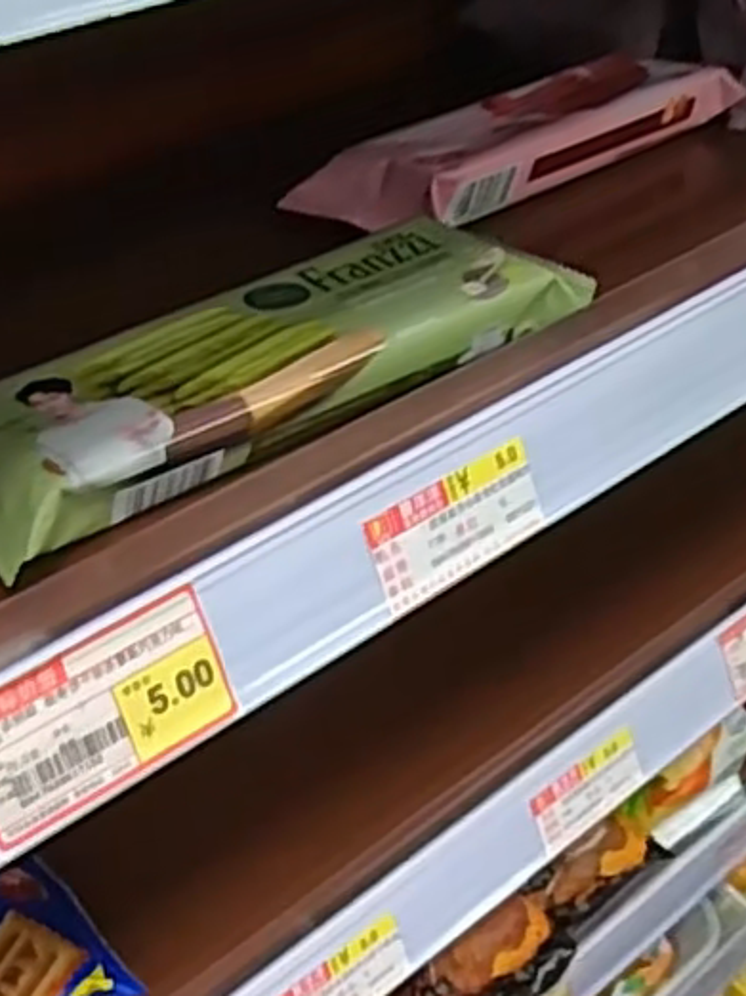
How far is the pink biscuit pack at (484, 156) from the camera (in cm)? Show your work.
Endpoints: (317, 217), (730, 73)
Physical span ≈ 18.4 cm
Span in pixels = √((730 - 317)² + (217 - 73)²) = 437 px
Focal length ≈ 1130 px
Distance = focal length × physical span / span in pixels = 1130 × 18.4 / 437 = 47.6 cm
